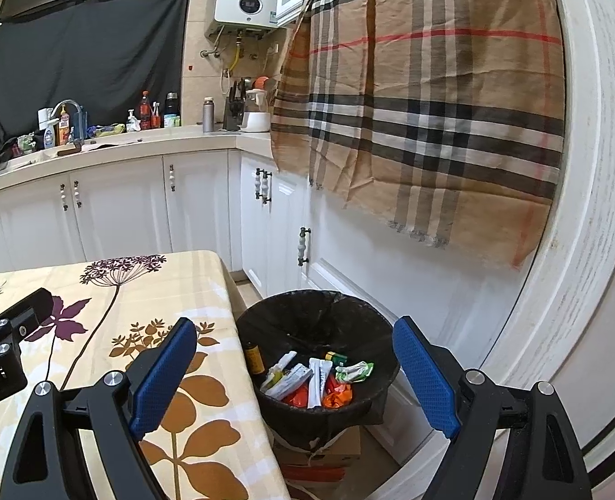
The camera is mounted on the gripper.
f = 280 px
**Depth reading at the cardboard box at x=332, y=451? Report lengths in inches. A rough figure will do.**
18 inches

**How far does the camera sit from the black-lined trash bin at x=317, y=317? Report lengths in inches. A rough figure will do.**
21 inches

**What's the depth to the white door at x=385, y=272? Report lengths in inches. A rough figure will do.**
22 inches

**Along the viewing direction, how far away is pixel x=281, y=224? Report lengths in inches. A rough figure will do.**
37 inches

**Pixel x=214, y=419 is how far from the camera? Report lengths in inches. A rough figure will do.**
8 inches

**Tell me the distance from the viewpoint to pixel x=204, y=228. Report lengths in inches. A rough figure will do.**
49 inches

